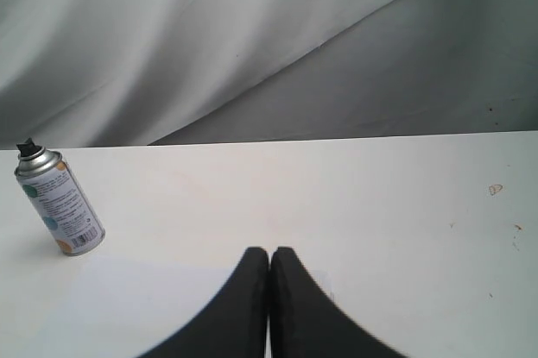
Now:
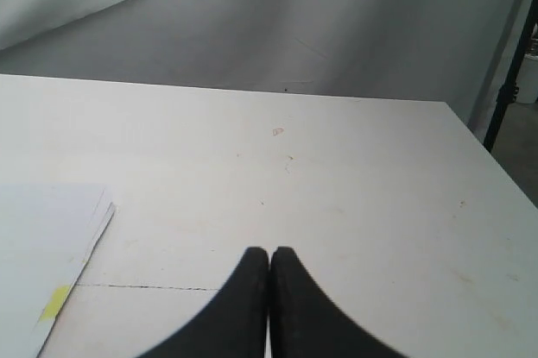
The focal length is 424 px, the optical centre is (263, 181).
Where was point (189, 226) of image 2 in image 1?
[410, 323]
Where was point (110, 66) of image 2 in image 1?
[301, 111]
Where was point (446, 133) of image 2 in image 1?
out of view
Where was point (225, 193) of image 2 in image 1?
[444, 279]
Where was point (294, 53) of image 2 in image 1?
[500, 68]
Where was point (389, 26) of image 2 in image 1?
out of view
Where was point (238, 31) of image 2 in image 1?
[431, 56]
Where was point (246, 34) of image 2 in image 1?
[440, 57]
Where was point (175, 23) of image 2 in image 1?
[362, 61]
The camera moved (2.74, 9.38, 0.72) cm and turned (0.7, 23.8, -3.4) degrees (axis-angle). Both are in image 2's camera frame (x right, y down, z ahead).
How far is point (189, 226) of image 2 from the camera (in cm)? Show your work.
Same point in image 1: (410, 323)
Lens distortion: small
Corrected for the turn = (410, 323) rotated by (-0.7, -23.8, 3.4) degrees = (220, 325)
Disparity in y = 325 - 226 = 99 px
Pixels from centre = 325 - 181 = 144 px
Depth = (focal length * move down - pixels from centre * move ahead) / disparity = (424 * 9.38 - 144 * 0.72) / 99 = (3977.12 - 103.68) / 99 = 3873.44 / 99 = 39.1 cm
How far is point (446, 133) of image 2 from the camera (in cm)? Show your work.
Same point in image 1: out of view, so can't triangulate
Depth ≈ 61.5 cm
